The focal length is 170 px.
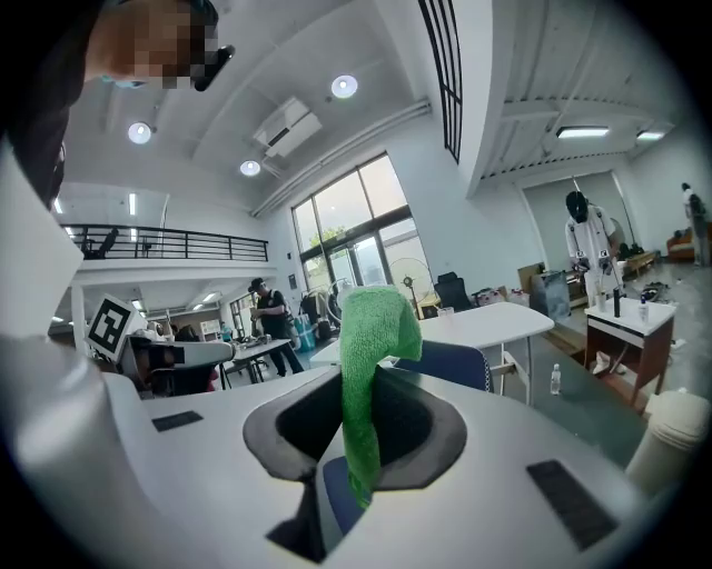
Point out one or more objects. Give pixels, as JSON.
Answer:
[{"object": "cloth", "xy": [372, 356]}]

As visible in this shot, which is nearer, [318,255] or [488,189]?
[488,189]

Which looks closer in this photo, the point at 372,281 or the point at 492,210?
the point at 492,210

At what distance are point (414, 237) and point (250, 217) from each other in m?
5.281

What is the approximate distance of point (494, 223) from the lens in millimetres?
2629

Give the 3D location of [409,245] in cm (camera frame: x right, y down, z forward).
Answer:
(120.0, -91.2, 370.3)

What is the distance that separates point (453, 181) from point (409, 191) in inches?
37.52

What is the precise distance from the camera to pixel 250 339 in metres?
2.096

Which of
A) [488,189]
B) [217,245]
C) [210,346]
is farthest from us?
[217,245]

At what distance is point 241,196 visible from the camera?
4582 millimetres

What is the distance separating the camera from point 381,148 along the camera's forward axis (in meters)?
3.571

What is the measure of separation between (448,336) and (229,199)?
6344 mm

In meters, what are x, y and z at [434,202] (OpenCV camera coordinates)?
(1.609, -1.719, 3.145)

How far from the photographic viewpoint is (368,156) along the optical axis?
3792mm

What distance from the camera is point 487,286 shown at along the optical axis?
277.1cm

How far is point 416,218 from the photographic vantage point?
3.372m

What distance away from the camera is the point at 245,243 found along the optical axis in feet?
15.516

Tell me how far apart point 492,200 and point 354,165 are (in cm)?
347.0
